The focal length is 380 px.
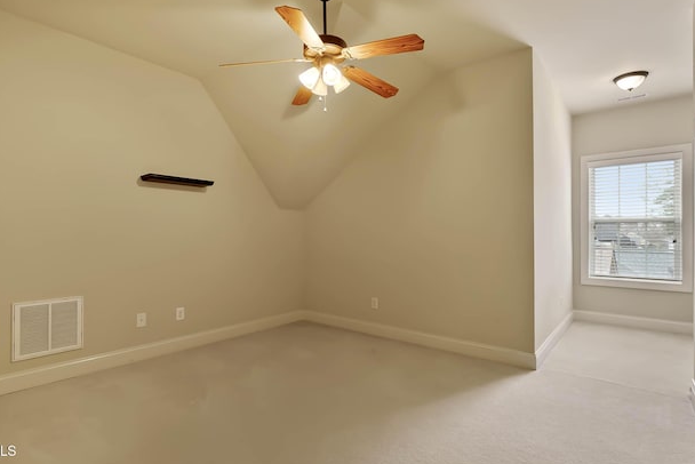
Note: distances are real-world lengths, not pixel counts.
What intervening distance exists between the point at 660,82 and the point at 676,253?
6.25 ft

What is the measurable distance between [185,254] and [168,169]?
0.82m

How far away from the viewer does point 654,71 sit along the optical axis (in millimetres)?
3653

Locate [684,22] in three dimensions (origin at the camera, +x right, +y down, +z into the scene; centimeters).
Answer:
(248, -155, 282)

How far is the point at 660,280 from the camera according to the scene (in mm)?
4441

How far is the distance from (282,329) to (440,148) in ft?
8.71

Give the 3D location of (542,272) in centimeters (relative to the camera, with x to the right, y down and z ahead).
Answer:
(174, 36, 342)

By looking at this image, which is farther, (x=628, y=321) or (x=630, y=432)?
(x=628, y=321)

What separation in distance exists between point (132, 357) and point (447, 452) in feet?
8.91

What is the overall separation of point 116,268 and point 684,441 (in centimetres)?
403

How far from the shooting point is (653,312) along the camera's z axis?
4466mm

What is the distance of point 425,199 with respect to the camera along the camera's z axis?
3.82 m

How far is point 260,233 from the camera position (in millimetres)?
4417

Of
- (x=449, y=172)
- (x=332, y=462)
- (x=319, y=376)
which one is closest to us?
(x=332, y=462)

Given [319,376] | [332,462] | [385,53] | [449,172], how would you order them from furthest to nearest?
[449,172] → [319,376] → [385,53] → [332,462]

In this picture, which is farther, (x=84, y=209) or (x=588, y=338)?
(x=588, y=338)

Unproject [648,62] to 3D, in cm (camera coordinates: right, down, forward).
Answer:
(273, -154, 347)

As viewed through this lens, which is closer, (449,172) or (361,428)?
(361,428)

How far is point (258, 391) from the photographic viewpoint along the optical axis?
270cm

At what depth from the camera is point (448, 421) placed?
2.30m

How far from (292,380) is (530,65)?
321 cm

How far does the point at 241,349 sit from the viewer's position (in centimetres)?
367

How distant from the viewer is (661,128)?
440 cm
